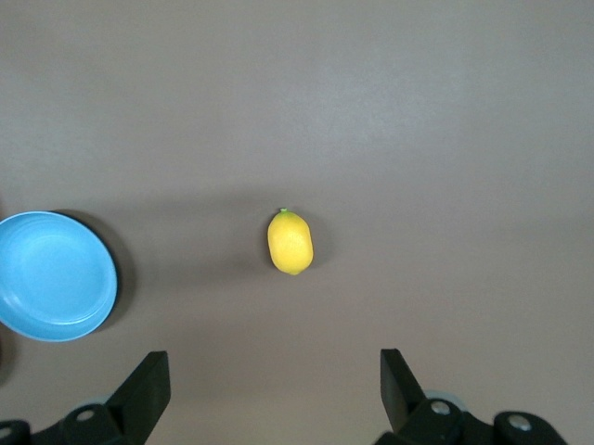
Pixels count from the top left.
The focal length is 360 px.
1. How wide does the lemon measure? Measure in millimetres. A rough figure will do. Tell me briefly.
Something like 61 mm.
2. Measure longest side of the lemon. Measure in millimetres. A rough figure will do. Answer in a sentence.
My estimate is 92 mm.
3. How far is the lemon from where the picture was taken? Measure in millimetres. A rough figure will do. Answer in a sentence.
It's 470 mm away.
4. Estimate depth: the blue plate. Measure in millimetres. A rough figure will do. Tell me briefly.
Roughly 539 mm.
